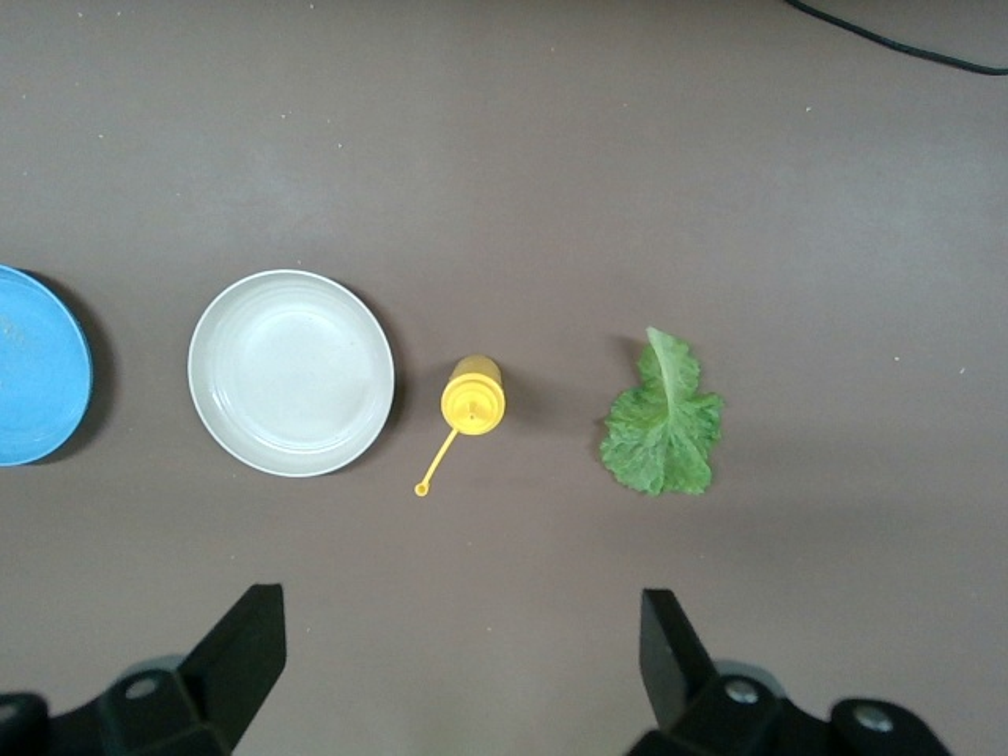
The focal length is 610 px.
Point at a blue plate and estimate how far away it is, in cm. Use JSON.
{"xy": [32, 385], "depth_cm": 59.9}
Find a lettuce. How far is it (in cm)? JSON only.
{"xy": [663, 427], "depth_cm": 57.7}
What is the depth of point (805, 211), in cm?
56.6
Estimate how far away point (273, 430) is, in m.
0.605
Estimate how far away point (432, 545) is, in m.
0.624
